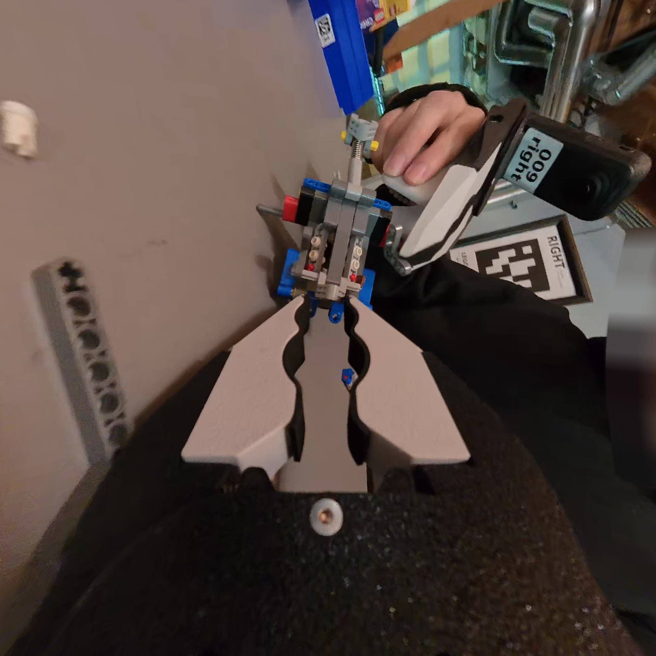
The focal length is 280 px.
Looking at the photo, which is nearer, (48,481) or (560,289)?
(48,481)

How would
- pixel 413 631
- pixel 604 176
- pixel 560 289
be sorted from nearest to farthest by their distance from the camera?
pixel 413 631
pixel 604 176
pixel 560 289

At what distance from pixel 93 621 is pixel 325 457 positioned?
0.167 meters

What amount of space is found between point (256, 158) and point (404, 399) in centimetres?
18.0

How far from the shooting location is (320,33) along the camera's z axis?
0.579 metres

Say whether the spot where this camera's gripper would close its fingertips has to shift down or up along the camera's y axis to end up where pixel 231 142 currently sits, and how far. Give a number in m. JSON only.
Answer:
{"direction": "up", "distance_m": 0.091}

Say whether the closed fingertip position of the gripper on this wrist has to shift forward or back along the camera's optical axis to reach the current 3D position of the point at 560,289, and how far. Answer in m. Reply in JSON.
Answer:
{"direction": "forward", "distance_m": 0.548}

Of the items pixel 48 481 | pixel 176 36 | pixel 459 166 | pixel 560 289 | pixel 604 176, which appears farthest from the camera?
pixel 560 289

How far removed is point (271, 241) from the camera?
181 mm

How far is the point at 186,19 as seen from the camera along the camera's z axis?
13.7cm

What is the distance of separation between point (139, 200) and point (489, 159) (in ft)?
0.619

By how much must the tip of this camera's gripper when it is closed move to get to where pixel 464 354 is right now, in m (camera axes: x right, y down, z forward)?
(0.182, 0.049, 0.214)

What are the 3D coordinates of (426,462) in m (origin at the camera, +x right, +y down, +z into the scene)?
(0.023, 0.031, 0.063)

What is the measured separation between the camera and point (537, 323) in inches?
15.08

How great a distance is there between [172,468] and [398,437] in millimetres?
53

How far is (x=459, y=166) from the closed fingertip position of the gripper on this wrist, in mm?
113

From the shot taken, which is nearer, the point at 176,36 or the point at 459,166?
the point at 176,36

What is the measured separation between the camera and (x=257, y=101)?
0.199 meters

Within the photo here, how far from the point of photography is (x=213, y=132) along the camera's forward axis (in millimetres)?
142

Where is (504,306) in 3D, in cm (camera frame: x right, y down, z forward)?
(26.2, -3.1, 40.9)

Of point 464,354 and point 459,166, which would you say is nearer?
point 459,166

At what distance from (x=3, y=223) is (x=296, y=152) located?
0.820ft

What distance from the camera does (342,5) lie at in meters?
0.541

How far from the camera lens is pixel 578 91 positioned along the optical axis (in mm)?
2891

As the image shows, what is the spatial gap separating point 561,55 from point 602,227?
1668 millimetres

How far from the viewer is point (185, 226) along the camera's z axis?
112 millimetres

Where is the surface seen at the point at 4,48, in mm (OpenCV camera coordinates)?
(-78, -68, 67)
